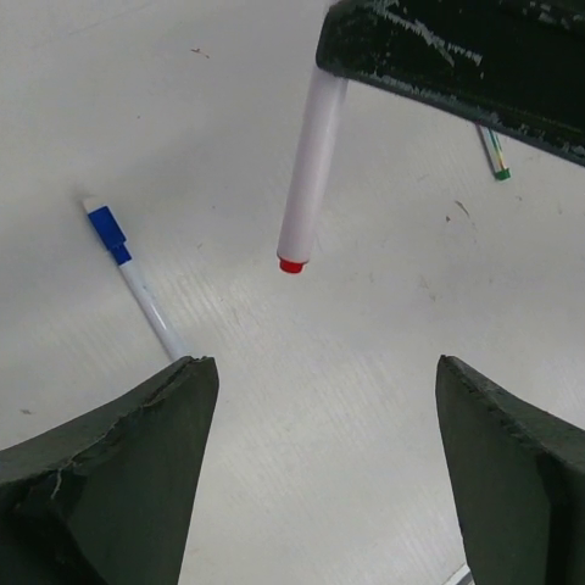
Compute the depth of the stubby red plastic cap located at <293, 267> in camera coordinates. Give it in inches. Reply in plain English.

6.0 inches from the camera.

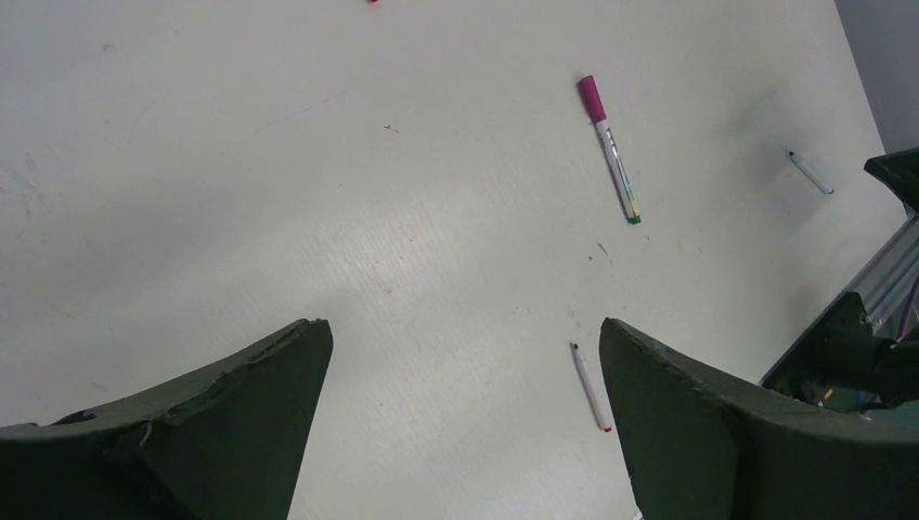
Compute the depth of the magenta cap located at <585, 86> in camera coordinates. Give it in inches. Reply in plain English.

16.2 inches from the camera.

